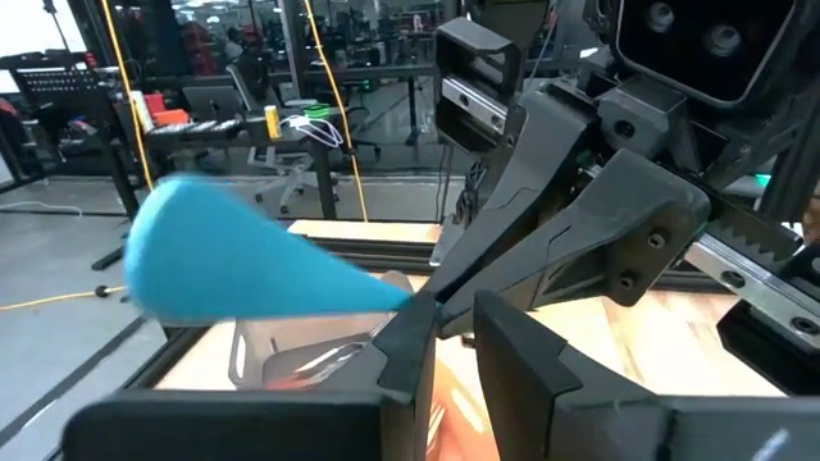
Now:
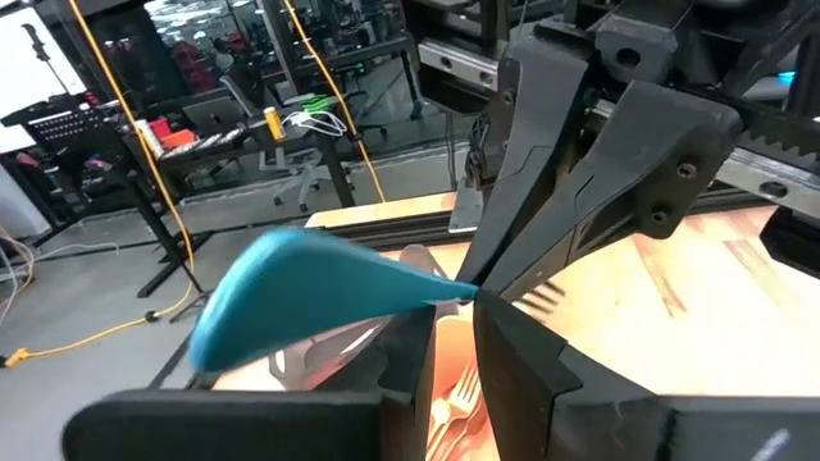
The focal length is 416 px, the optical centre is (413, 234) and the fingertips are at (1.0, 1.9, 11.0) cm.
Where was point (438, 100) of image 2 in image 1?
[451, 135]
